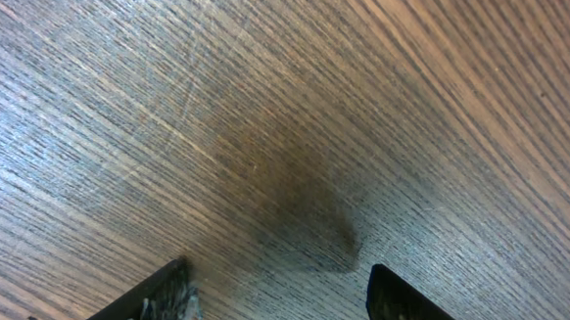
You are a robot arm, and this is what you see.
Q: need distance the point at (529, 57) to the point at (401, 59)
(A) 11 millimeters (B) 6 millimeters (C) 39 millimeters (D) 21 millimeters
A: C
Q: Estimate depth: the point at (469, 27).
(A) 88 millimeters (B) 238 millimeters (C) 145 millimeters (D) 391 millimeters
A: A
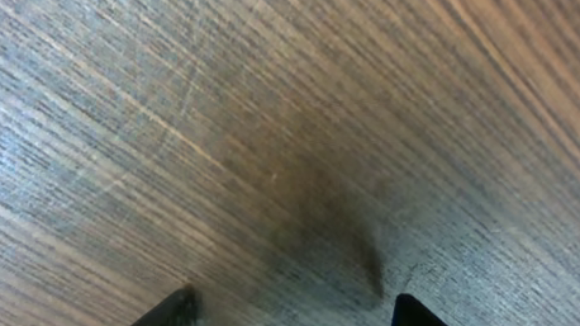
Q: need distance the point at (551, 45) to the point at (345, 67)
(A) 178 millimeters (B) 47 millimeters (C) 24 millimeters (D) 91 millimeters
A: B
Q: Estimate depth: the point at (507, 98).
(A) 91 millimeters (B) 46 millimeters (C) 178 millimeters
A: A
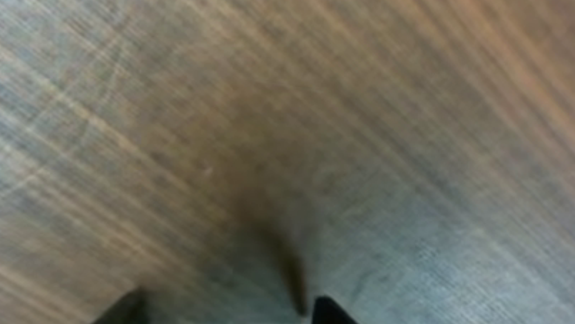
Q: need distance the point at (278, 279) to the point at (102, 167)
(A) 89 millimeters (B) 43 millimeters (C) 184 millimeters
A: B
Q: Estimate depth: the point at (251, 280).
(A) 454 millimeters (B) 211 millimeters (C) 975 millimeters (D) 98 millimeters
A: D
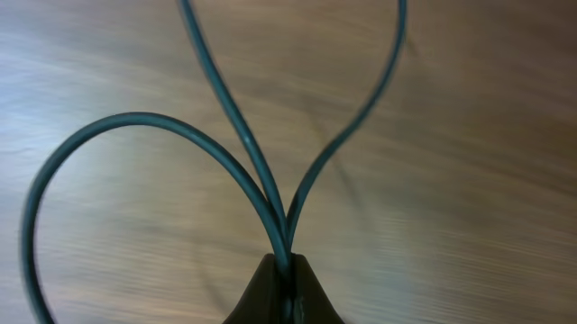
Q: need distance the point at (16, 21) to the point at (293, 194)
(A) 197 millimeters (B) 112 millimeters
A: A
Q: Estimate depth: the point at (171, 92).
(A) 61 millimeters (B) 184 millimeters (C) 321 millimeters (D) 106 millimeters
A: B
